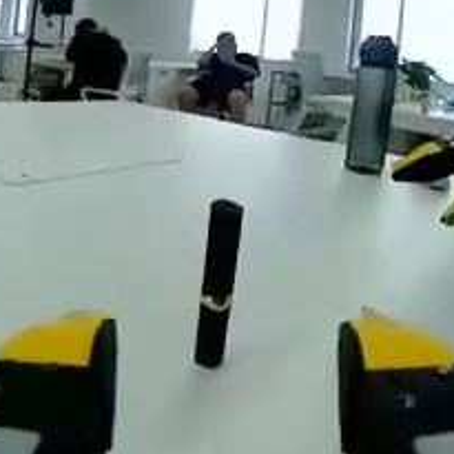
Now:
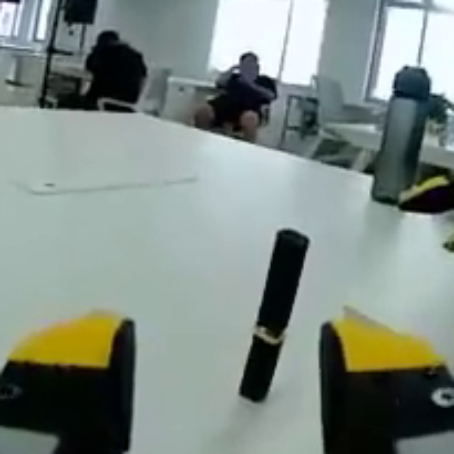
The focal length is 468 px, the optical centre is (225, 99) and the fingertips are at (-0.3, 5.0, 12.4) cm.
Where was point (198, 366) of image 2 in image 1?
[176, 344]
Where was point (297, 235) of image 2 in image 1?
[232, 204]
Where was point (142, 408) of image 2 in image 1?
[122, 403]
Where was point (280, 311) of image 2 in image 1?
[228, 280]
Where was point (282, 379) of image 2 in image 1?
[235, 345]
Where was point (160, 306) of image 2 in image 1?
[142, 287]
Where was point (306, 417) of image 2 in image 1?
[278, 393]
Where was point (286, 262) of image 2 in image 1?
[228, 233]
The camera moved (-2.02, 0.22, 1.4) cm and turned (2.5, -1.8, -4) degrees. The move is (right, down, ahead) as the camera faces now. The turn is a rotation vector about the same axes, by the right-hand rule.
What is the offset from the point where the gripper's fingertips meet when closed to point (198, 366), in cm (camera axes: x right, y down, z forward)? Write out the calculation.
Same point in image 1: (176, 344)
Lens distortion: too large to triangulate
Depth by eye: about 24.8 cm
Right of the camera: about -1.6 cm
Down from the camera: about 16.1 cm
From the fingertips = (right, down, depth) - fingertips = (-1.6, 16.1, 24.8) - (-0.3, 5.0, 12.4) = (-1.3, 11.1, 12.4) cm
If I closed now, would that point be between the fingertips? no
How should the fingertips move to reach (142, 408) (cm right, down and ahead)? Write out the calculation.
Same point in image 1: (122, 403)
Lens distortion: too large to triangulate
Depth by eye: about 20.0 cm
Right of the camera: about -4.2 cm
Down from the camera: about 15.9 cm
From the fingertips = (right, down, depth) - fingertips = (-4.2, 15.9, 20.0) - (-0.3, 5.0, 12.4) = (-3.9, 10.9, 7.6) cm
If I closed now, would that point be between the fingertips? no
